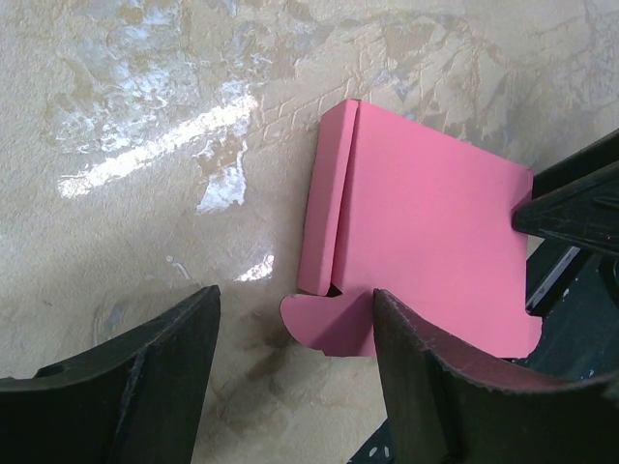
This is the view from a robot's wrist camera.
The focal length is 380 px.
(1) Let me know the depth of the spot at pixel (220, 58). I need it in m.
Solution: 0.156 m
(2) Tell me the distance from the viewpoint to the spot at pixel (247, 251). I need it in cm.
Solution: 16.0 cm
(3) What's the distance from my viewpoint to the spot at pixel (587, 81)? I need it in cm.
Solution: 29.6 cm
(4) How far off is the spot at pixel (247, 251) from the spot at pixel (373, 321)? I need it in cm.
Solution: 5.9 cm
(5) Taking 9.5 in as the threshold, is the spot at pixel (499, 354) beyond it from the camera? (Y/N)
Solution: N
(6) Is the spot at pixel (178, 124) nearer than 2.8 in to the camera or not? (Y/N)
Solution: N
